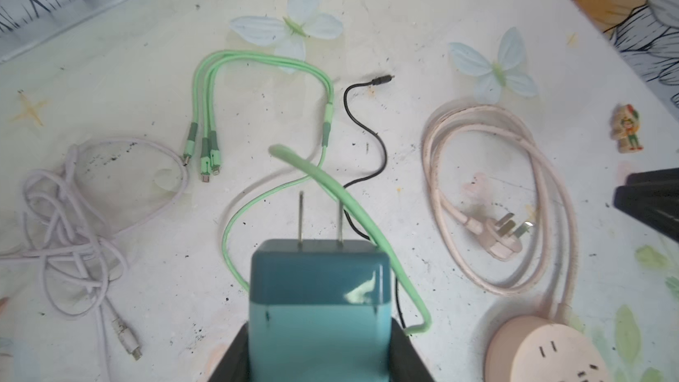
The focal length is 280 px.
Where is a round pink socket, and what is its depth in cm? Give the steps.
Pixel: (549, 373)
Endpoints: (483, 375), (609, 375)
Size in pixels = 609 - 483 = 126 px
True size ~ 10.4 cm
Distance from the camera = focal length * true size / size in pixels = 280 * 10.4 / 126 = 23.1 cm
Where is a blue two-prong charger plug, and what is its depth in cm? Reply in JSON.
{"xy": [319, 284], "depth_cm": 7.8}
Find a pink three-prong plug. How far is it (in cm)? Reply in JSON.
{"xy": [501, 237], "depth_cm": 25.2}
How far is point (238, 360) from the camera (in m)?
0.076
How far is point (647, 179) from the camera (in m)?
0.194
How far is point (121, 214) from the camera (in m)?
0.236
